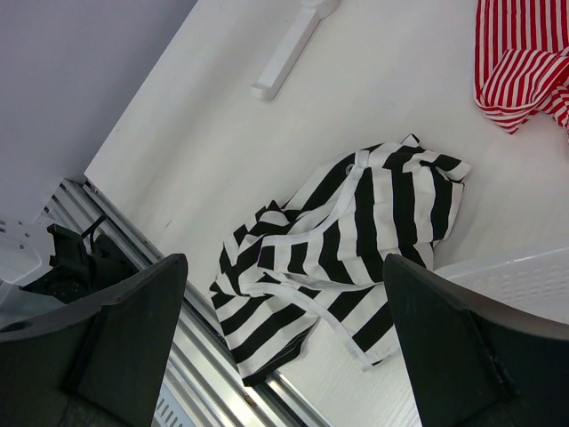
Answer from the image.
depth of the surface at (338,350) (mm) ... 384
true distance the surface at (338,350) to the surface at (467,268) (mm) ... 183
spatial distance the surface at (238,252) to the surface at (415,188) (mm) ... 211
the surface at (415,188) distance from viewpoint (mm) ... 334
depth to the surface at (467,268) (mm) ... 260
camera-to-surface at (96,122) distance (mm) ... 717
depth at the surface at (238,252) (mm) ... 416
